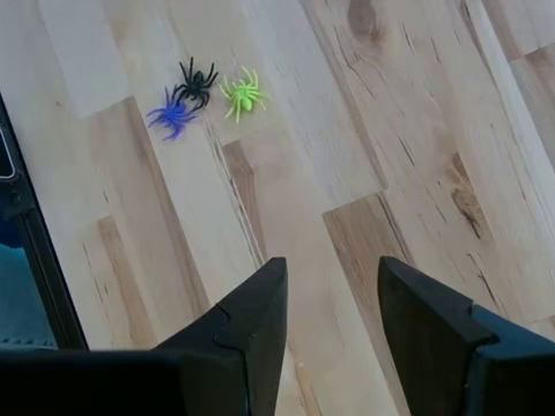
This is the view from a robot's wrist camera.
Project the fingertip-to-green spider at [244, 94] vector onto the approach axis: how long is it? I need it in millimetres.

about 152 millimeters

The small purple spider at [175, 116] is how far from the camera? I need it in millimetres.

about 247 millimeters

In image terms, is the black spider at [195, 86] left of the end effector? (yes/no)

yes

What is the forward (approach-axis) distance from the jaw tips to the black spider at [195, 86]? I need it in millimetres.

about 161 millimeters

In the wrist camera, up or down from the end effector centerline, how far is the small purple spider at [175, 116]? I need it in millimetres.

up 26 millimeters

Which horizontal and vertical shift centers the end effector on the green spider at [244, 94]? I need it in millimetres.

left 47 millimeters, up 40 millimeters

